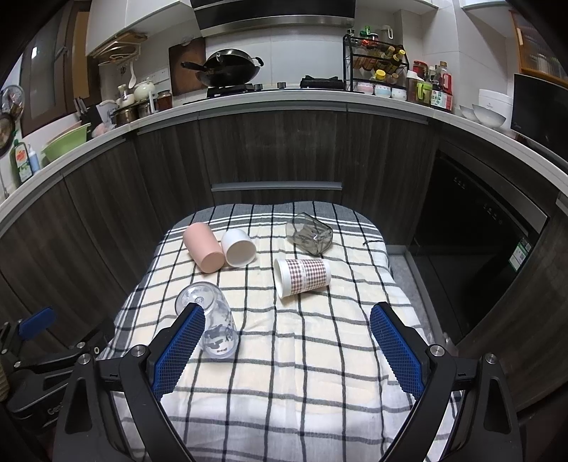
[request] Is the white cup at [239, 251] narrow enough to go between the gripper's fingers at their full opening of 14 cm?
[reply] Yes.
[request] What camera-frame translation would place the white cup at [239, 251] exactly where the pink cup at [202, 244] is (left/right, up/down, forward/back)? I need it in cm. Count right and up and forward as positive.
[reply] (-8.1, 1.3, -1.0)
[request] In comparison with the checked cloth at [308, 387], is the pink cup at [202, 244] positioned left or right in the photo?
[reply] left
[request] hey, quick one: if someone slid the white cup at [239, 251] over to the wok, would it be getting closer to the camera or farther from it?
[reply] farther
